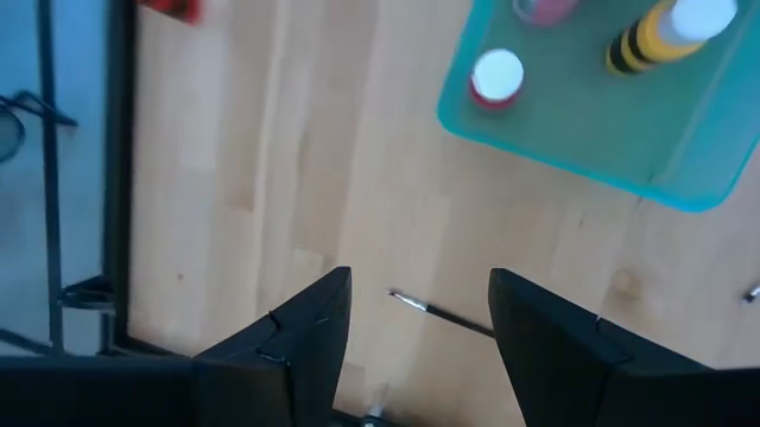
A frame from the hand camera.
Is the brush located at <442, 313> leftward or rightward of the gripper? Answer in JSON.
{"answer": "right"}
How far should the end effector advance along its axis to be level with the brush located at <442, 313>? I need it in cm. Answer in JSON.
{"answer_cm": 20.7}
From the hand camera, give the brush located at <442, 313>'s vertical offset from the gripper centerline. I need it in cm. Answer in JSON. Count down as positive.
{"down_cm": 14.9}
